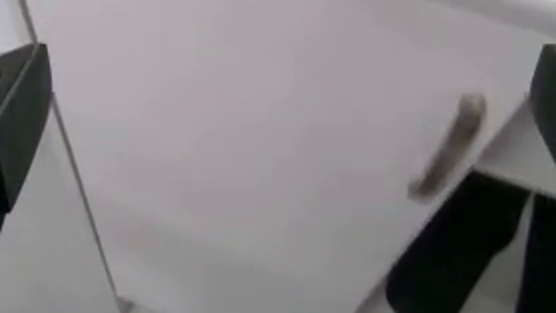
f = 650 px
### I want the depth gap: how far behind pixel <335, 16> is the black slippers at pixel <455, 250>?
39.5 centimetres

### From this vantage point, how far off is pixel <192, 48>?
35.2 centimetres

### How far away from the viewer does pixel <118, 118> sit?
44.6 centimetres

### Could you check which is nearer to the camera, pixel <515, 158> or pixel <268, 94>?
Pixel <268, 94>

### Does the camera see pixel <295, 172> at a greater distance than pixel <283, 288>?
No

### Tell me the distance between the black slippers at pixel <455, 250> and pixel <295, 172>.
32.6 centimetres

